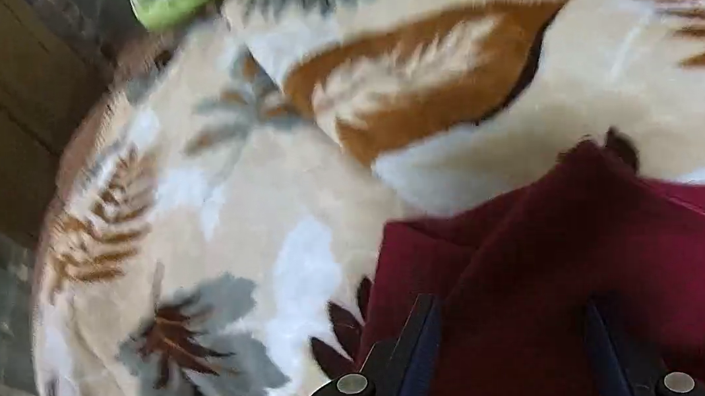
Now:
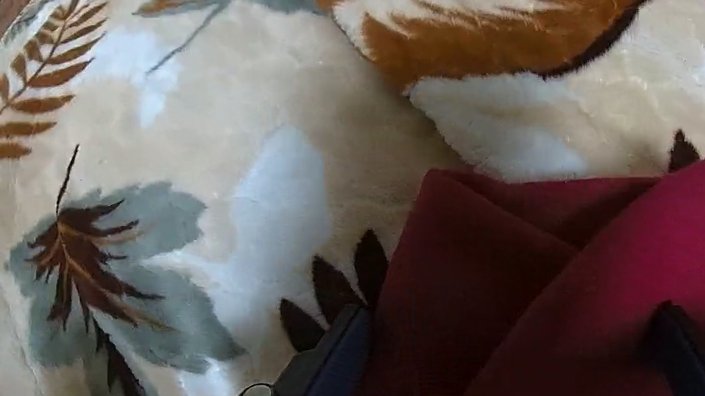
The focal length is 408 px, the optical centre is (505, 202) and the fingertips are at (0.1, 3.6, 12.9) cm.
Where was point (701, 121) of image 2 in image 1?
[631, 112]
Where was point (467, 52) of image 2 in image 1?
[410, 124]
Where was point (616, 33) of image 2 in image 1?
[535, 63]
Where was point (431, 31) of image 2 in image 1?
[383, 116]
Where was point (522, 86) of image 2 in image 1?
[457, 138]
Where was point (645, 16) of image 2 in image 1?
[552, 38]
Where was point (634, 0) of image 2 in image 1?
[539, 28]
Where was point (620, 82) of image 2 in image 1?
[547, 104]
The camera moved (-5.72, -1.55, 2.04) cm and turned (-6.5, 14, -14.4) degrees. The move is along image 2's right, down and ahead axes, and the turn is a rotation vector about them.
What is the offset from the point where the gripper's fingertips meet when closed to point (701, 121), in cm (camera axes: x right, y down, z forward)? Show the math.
In image 1: (631, 112)
Lens distortion: too large to triangulate
Depth ≈ 15.1 cm
Right of the camera ≈ 8.0 cm
Down from the camera ≈ -3.3 cm
From the fingertips = (right, down, depth) - fingertips = (8.0, -3.3, 15.1) - (0.1, 3.6, 12.9) = (7.9, -6.9, 2.2) cm
Between the fingers? no
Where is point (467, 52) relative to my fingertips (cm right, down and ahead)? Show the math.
In image 1: (410, 124)
Lens distortion: small
With the camera's turn undone = (410, 124) rotated by (6.5, -14, 14.4) degrees = (324, 28)
Disparity in x = 324 - 467 = -143 px
Pixels from centre = 324 - 505 = -181 px
Depth = (focal length * move right - pixels from centre * move ahead) / disparity = (408 * (-5.72) - (-181) * 2.04) / (-143) = (-2333.76 - (-369.24)) / (-143) = -1964.52 / (-143) = 13.7 cm
Right of the camera ≈ -1.3 cm
Down from the camera ≈ -5.3 cm
From the fingertips = (right, down, depth) - fingertips = (-1.3, -5.3, 13.7) - (0.1, 3.6, 12.9) = (-1.4, -8.9, 0.8) cm
Between the fingers? no
